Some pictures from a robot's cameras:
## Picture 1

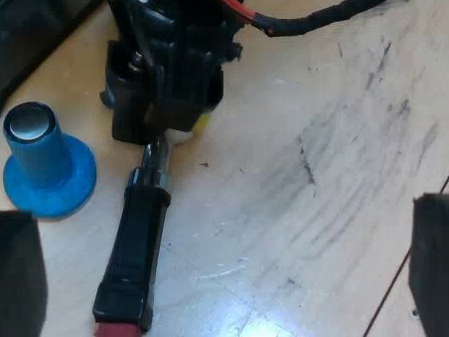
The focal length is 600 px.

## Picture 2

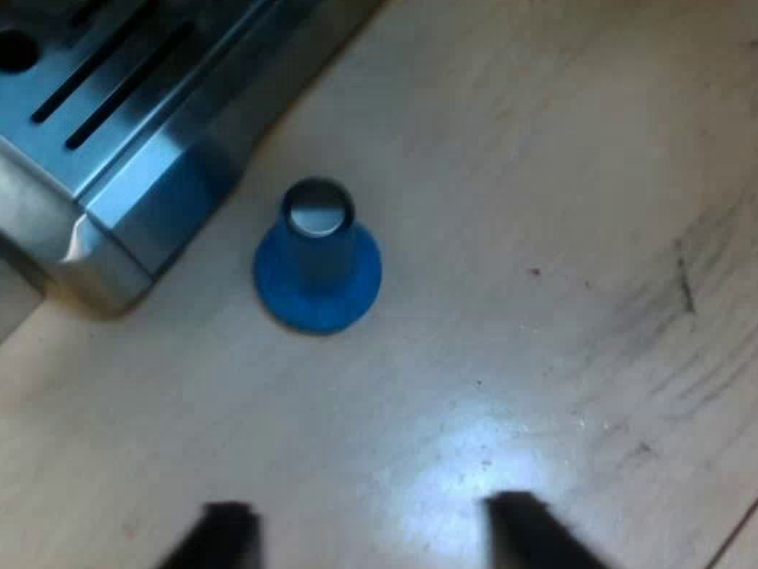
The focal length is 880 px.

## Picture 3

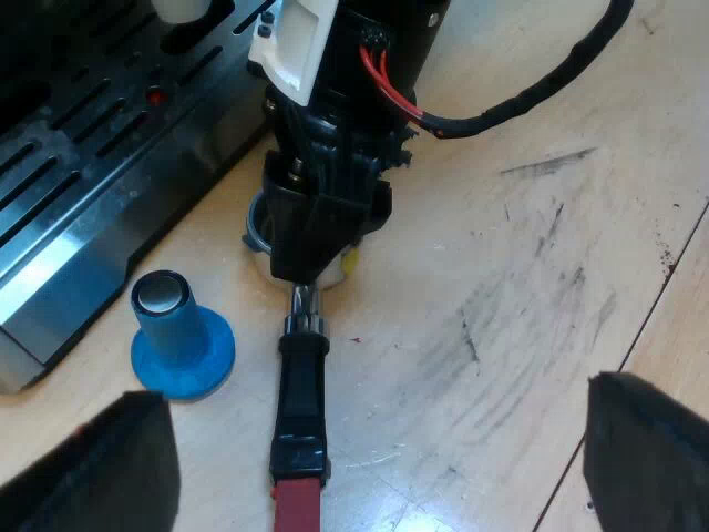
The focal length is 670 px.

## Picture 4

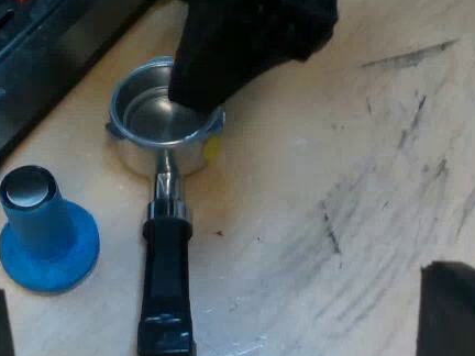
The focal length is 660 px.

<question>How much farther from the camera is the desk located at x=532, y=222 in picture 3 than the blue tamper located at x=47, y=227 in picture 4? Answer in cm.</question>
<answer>10.0 centimetres.</answer>
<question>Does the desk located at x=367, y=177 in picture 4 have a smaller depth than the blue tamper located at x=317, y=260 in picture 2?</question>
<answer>No.</answer>
